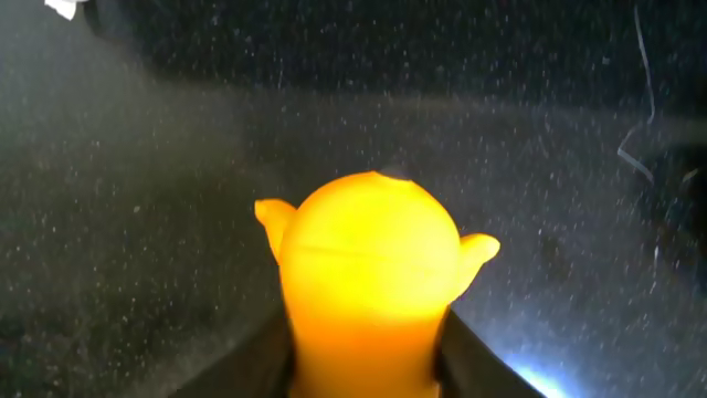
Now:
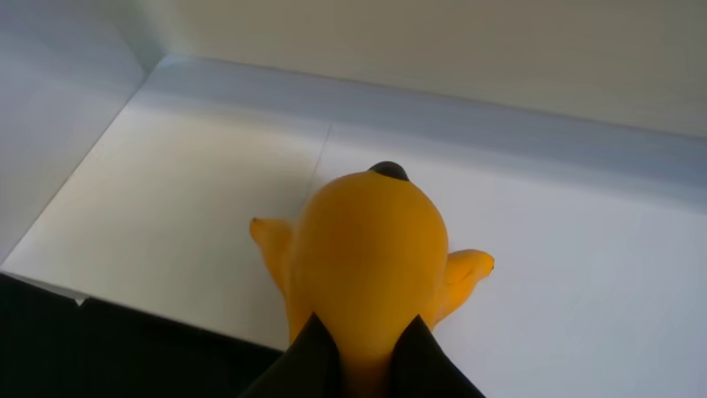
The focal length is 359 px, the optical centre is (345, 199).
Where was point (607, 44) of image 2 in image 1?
out of view
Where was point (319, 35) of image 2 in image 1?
out of view
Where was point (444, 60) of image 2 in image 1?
out of view
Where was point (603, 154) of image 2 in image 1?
out of view
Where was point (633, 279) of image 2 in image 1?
out of view
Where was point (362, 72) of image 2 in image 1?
out of view
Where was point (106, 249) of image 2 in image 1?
out of view
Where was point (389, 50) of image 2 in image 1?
out of view
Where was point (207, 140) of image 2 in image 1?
out of view
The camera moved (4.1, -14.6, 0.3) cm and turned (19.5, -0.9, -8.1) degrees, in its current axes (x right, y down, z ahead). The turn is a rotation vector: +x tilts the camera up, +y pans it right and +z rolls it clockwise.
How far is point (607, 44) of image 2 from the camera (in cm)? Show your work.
In image 1: out of view, so can't triangulate
Depth ≈ 20.4 cm
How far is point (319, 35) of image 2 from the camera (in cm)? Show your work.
In image 1: out of view, so can't triangulate
Depth ≈ 25.0 cm
